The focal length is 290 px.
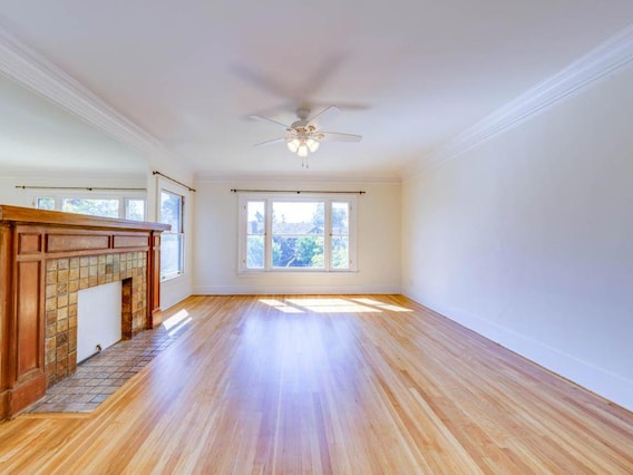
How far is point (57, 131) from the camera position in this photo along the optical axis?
2436mm

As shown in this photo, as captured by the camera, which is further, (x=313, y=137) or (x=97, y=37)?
(x=313, y=137)

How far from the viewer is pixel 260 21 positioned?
1817mm

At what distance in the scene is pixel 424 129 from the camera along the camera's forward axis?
3729 millimetres

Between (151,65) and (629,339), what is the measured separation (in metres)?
4.01

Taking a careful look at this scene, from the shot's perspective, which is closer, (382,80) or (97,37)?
(97,37)

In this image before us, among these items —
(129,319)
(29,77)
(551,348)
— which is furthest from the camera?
(129,319)

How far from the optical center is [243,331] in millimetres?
3607

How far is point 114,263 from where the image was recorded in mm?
2982

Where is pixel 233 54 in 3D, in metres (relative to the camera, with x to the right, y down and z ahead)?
(-0.61, -1.34, 2.13)

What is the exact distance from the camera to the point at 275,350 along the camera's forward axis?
303 cm

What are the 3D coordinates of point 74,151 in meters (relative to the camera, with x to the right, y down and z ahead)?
(-2.24, -0.80, 2.61)

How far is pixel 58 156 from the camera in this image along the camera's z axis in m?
2.47

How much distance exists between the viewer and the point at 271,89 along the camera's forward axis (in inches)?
103

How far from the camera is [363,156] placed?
478cm

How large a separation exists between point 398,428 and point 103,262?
115 inches

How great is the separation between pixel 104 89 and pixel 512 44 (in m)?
3.34

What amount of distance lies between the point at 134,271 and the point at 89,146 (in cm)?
142

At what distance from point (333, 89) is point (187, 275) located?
14.5 ft

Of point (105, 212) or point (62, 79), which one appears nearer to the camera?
point (62, 79)

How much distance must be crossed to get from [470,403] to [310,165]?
166 inches

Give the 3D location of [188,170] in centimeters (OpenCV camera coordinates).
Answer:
(-239, -126, 537)

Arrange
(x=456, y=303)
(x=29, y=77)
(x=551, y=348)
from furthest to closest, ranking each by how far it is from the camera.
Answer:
(x=456, y=303)
(x=551, y=348)
(x=29, y=77)
